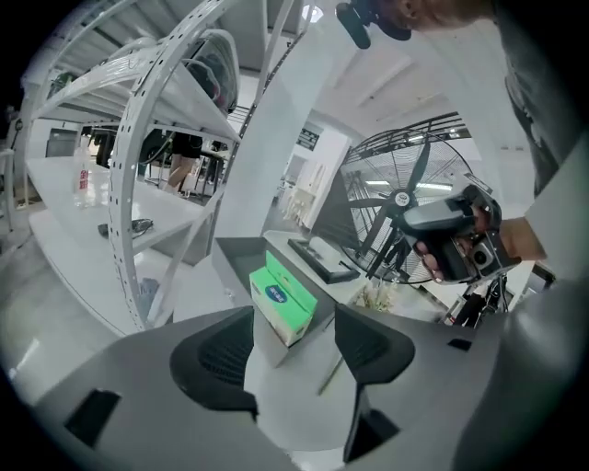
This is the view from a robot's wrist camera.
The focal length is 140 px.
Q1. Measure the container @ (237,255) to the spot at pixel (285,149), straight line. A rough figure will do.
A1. approx. 52 cm

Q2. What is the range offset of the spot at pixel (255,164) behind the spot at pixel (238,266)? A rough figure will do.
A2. approx. 27 cm

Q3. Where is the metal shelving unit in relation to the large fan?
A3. The shelving unit is to the left of the fan.

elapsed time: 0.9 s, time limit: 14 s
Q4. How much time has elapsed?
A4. The elapsed time is 0.9 s.

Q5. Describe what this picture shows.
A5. A wide fisheye view from a gripper shows a green box between its dark fingers, with white shelves on the left and a large fan and a hand holding a dark device on the right.

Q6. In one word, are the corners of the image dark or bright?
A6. Dark

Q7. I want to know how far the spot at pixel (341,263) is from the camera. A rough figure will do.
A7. approx. 32 cm

